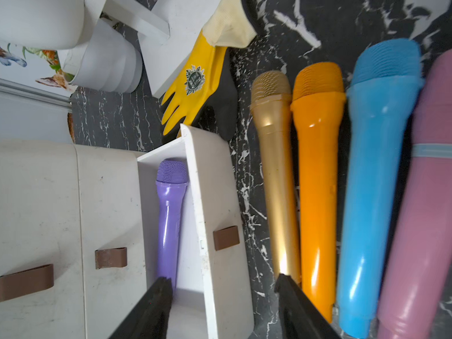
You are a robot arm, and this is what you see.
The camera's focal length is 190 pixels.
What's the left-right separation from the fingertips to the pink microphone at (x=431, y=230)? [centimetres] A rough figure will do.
15 cm right.
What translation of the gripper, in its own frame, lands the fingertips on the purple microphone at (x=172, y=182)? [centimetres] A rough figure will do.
It's 8 cm left, 5 cm down and 19 cm forward in the gripper's frame.
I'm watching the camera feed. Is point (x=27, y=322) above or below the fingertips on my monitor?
Point (x=27, y=322) appears below the fingertips in the image.
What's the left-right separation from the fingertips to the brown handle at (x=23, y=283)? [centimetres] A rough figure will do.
19 cm left.
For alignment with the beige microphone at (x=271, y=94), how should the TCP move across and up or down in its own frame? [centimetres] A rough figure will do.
In the end effector's frame, pointing the fingers straight at the beige microphone at (x=271, y=94) calls for a shift of 5 cm right and 7 cm up.
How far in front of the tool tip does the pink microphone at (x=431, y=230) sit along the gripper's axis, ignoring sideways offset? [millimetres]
Something like 47 mm.
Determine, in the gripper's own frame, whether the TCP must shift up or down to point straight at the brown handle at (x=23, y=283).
For pointing at the brown handle at (x=23, y=283), the required vertical shift in the tool frame is down.
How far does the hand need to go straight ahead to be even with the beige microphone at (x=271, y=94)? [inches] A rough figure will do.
6 in in the pointing direction.
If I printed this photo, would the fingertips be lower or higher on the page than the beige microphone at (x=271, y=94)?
The fingertips are lower in the photo.
